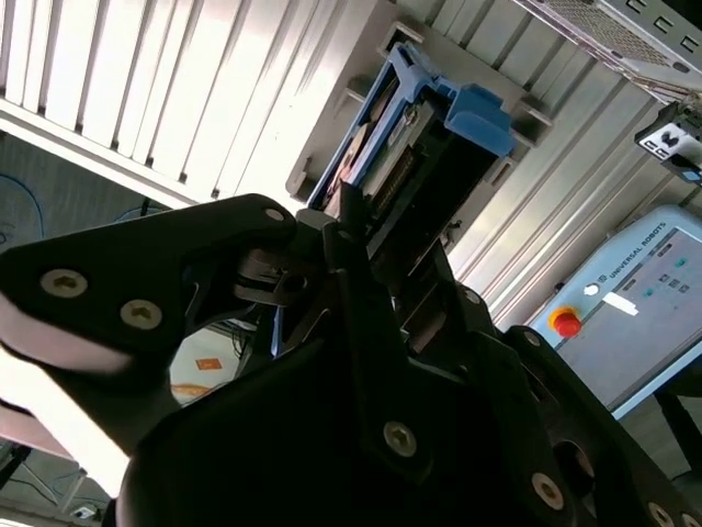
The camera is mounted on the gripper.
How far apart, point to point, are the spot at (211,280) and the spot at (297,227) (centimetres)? 2.8
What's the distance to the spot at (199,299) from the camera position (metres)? 0.096
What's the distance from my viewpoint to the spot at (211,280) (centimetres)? 9.8
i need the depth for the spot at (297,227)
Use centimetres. 11.6
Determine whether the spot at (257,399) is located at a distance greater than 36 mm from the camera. Yes
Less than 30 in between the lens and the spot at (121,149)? Yes
